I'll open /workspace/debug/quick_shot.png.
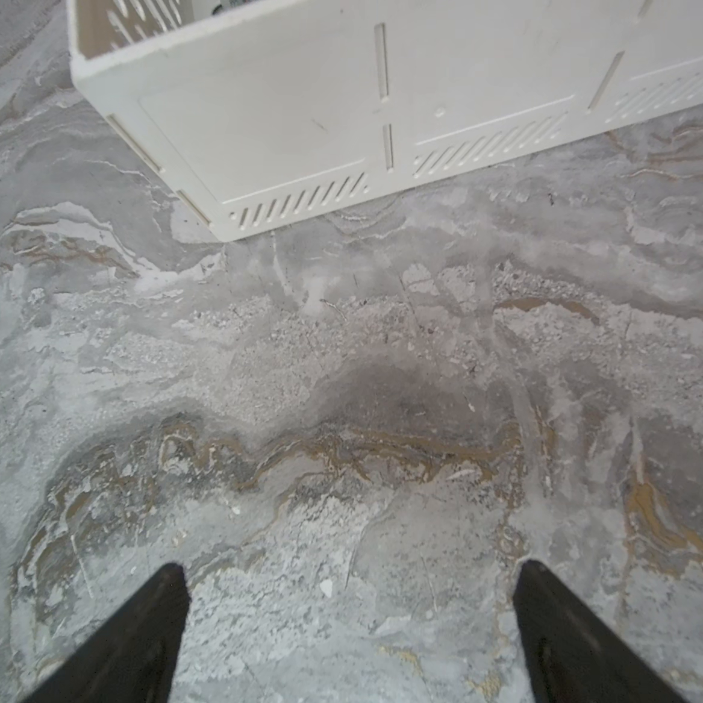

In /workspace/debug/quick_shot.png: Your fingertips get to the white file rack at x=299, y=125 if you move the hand 2.0 centimeters left, 9.2 centimeters up and 9.1 centimeters forward.
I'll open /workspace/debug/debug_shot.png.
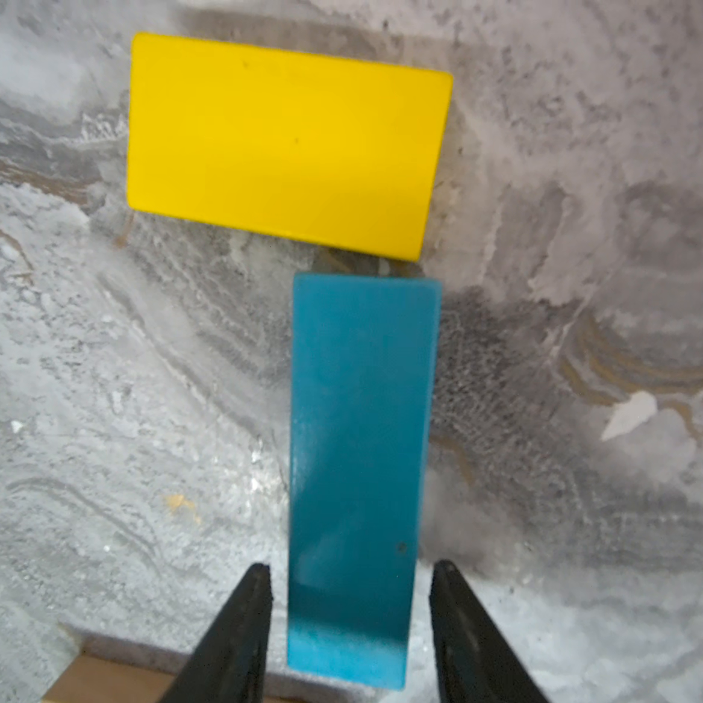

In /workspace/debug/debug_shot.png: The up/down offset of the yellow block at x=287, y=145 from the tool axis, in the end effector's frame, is 8.7 centimeters up.
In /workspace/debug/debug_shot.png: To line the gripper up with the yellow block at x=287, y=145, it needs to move 1.3 centimeters left.
